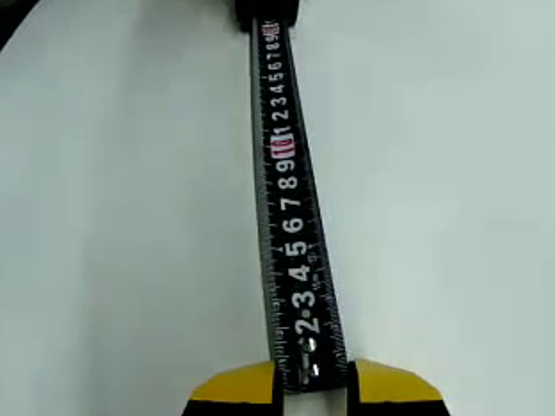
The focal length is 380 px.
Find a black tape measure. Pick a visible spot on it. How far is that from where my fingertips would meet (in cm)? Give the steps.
Where the fingertips would meet: at (332, 358), depth ≈ 12.5 cm
Black tape measure: at (305, 331), depth ≈ 11.8 cm
Forward = object depth − fingertip depth = 11.8 − 12.5 = -0.7 cm
Right of the fingertips ≈ -0.9 cm
Down from the fingertips ≈ -1.4 cm
Distance = √(forward² + right² + down²) = √((-0.7)² + (-0.9)² + (-1.4)²) = 1.8 cm
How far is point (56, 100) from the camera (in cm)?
21.5
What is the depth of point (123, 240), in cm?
15.5
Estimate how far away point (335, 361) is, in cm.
11.2
